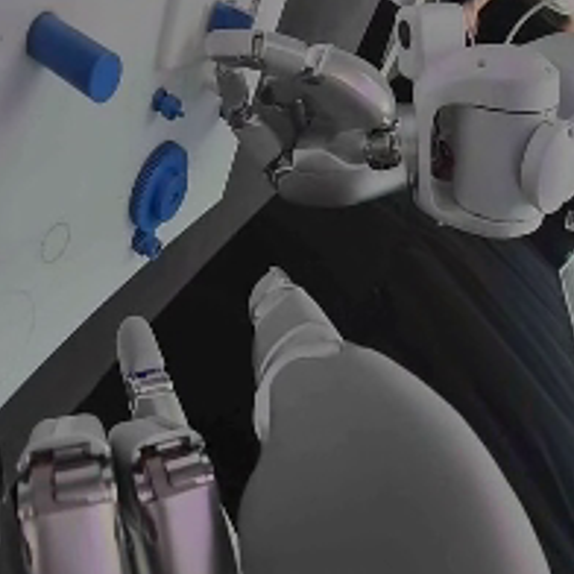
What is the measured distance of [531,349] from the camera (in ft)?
5.706

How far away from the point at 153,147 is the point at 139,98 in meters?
0.048

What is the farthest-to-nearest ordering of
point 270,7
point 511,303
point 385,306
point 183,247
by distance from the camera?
point 511,303, point 385,306, point 183,247, point 270,7

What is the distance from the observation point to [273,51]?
22.9 centimetres

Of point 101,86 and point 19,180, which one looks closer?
point 101,86

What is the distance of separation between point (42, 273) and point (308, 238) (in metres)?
1.084

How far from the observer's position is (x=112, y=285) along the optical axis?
0.312 meters

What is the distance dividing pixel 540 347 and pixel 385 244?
3.487 ft

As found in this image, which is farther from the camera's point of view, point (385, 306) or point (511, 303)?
point (511, 303)

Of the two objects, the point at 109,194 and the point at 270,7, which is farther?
the point at 270,7

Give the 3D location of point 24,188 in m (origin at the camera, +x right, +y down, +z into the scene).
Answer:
(-0.122, -0.042, 0.161)

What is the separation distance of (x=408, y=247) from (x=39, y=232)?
154.9 centimetres

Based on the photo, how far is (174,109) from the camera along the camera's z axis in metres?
0.245

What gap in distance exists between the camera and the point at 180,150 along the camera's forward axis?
29.2 cm

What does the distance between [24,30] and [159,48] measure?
0.345 feet

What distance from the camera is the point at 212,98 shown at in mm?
317

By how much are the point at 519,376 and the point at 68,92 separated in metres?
1.790

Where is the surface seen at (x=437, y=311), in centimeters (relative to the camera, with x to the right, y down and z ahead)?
(57.0, 6.3, 143.8)

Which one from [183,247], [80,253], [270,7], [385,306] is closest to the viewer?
[80,253]

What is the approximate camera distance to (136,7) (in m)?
0.180

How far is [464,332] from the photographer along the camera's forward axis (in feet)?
4.773

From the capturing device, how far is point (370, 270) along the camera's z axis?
134.6 centimetres

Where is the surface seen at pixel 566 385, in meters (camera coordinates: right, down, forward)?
(1.500, 0.356, 1.783)
